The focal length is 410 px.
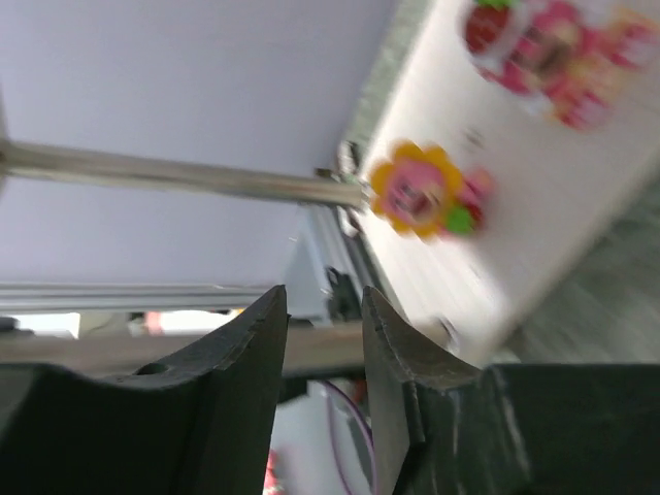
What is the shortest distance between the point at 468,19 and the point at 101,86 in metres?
0.458

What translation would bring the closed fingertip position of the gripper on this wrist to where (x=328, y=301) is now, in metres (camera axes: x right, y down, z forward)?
(-0.008, 0.061, 0.425)

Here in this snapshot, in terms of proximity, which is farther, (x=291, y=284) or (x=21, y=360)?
(x=291, y=284)

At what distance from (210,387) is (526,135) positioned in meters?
0.212

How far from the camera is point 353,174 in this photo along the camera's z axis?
51.5 centimetres

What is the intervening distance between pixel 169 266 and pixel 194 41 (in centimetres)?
39.0

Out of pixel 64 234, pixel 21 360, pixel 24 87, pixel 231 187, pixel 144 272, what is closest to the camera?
pixel 21 360

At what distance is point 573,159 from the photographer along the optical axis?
19.3 cm

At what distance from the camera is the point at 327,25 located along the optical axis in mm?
479

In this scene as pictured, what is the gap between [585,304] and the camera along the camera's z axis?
24.8 cm

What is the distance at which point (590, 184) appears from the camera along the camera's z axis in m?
0.186

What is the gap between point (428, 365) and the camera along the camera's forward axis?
0.077 m

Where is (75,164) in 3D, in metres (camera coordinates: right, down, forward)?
(-0.170, -0.052, 0.260)

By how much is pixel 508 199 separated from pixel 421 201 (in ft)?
0.162

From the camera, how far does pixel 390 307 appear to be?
118 millimetres

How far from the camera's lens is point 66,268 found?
2.136 ft

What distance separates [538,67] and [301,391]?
36.3cm

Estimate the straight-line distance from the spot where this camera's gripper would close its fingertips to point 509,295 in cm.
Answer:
12.7

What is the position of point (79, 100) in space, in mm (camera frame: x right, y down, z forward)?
(-303, -170, 471)

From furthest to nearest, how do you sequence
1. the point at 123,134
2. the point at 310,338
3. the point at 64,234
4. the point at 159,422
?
the point at 64,234 > the point at 123,134 > the point at 310,338 > the point at 159,422

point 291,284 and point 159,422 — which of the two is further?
point 291,284

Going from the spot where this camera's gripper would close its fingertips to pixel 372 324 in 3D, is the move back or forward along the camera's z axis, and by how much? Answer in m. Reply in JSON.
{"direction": "back", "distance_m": 0.043}

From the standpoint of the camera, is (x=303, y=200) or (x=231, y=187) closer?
(x=231, y=187)

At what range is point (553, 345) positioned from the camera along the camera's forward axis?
0.266 m

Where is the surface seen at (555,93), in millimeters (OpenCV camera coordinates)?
(92, -64, 170)

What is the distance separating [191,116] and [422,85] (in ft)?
1.103

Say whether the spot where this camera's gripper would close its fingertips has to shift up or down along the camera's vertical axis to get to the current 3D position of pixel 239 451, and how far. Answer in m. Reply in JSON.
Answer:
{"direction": "down", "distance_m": 0.022}
